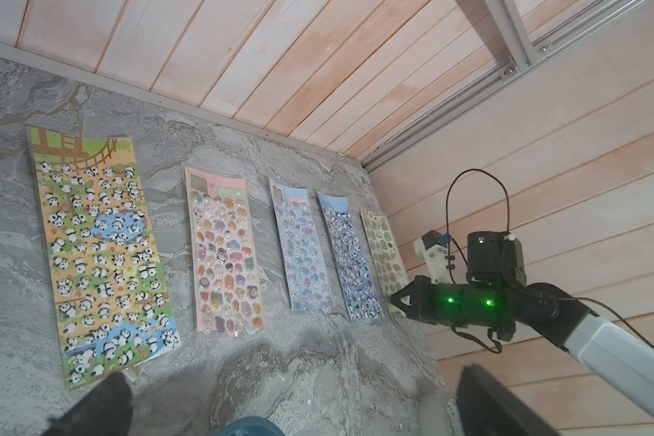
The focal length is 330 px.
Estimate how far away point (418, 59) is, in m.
0.585
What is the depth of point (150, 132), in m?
0.405
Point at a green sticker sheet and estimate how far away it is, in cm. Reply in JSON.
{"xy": [110, 288], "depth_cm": 30.1}
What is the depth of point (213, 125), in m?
0.489
